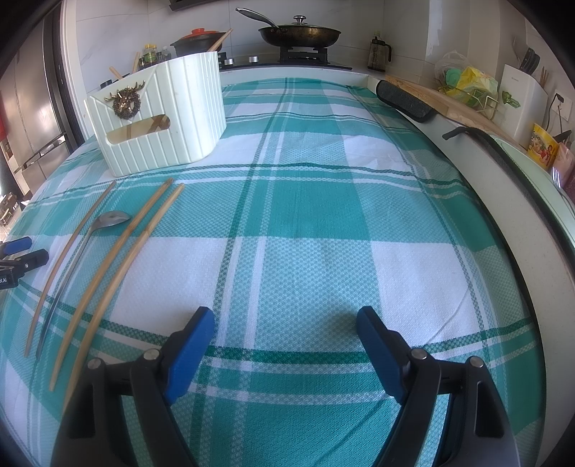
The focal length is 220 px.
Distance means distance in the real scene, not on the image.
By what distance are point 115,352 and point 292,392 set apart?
0.110 m

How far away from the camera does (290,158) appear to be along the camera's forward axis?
0.218m

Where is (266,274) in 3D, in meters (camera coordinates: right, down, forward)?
(-0.011, 0.016, 0.134)

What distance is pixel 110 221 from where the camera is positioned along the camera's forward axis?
0.153 meters

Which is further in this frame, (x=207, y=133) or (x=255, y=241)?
(x=207, y=133)

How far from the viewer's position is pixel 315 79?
1.644ft

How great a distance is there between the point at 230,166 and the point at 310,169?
8.2 centimetres

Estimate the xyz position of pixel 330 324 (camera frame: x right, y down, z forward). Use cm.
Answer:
(2.5, 4.1, 11.3)

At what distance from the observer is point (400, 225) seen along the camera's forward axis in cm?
15.8

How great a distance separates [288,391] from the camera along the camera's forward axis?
92 millimetres

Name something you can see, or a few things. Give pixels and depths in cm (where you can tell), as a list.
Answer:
- cream holder [161, 119]: 17.5 cm
- fridge [32, 119]
- metal spoon [86, 244]

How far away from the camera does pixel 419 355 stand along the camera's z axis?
65 millimetres

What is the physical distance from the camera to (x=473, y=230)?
0.153 metres

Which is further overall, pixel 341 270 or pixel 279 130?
pixel 279 130

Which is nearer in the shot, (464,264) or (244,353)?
(244,353)

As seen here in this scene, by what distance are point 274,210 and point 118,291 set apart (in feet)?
0.441

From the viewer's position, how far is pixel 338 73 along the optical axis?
0.480 metres

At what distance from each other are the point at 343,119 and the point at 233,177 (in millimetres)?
223
